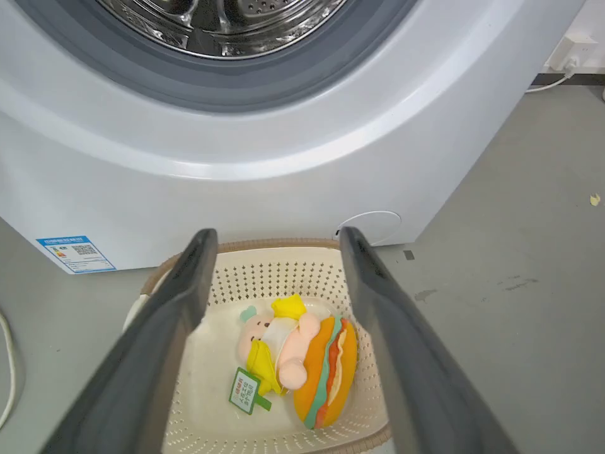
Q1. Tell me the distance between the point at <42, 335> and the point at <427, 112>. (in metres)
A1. Best guess: 0.64 metres.

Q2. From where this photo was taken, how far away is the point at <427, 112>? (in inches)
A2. 13 inches, roughly.

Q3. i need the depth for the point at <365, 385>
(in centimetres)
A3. About 40 centimetres.

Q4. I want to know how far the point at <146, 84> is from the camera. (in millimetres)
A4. 273 millimetres, roughly.

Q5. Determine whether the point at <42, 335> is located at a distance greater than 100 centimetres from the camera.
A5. No

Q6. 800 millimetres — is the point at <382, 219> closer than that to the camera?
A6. Yes

